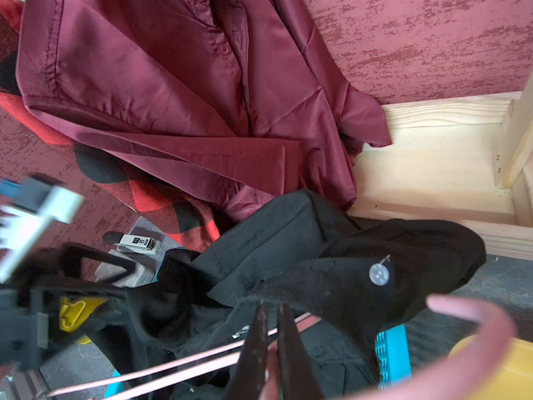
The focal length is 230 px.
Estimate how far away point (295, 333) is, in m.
0.078
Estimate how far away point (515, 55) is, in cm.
34.7
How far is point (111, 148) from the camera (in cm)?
20.3
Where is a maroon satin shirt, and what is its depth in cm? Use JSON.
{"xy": [191, 77], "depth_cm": 28.6}
